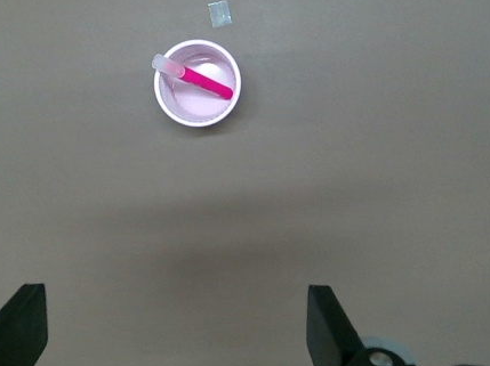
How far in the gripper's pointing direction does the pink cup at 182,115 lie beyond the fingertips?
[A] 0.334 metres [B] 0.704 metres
[A] 0.334 metres
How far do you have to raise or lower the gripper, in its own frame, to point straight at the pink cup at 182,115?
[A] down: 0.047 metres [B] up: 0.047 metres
[B] up: 0.047 metres
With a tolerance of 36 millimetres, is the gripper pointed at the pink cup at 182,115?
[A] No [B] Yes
[A] No
